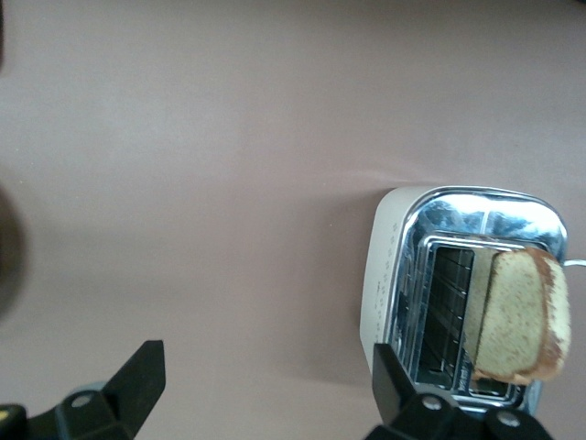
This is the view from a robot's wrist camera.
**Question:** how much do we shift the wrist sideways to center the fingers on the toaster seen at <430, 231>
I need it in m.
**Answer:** 0.135 m to the right.

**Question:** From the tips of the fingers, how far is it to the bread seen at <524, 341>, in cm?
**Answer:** Roughly 21.5 cm.

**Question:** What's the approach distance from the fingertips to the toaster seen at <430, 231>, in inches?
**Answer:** About 6.3 in along the axis.

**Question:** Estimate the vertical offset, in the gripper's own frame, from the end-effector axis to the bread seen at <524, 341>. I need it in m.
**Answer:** Move the gripper 0.044 m down.

